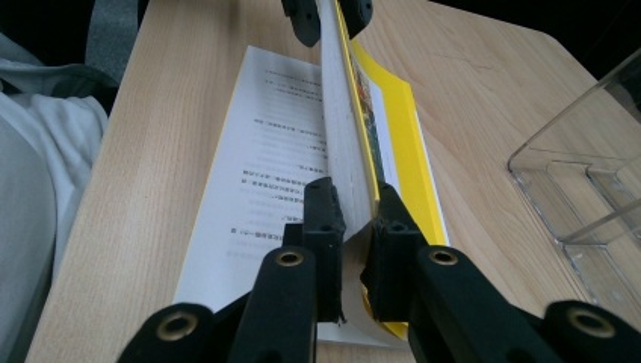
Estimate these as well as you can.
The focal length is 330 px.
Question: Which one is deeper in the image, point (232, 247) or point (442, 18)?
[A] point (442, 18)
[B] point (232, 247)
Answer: A

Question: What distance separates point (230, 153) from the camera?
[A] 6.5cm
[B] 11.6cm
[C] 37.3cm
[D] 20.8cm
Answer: D

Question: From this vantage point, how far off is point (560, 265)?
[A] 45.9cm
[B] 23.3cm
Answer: B

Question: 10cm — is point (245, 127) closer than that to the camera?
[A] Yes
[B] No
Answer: B

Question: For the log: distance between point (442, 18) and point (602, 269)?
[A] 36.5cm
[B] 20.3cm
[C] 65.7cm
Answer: A

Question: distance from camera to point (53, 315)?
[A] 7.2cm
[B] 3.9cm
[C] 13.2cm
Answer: C

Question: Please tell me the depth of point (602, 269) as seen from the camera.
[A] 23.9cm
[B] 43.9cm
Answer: A

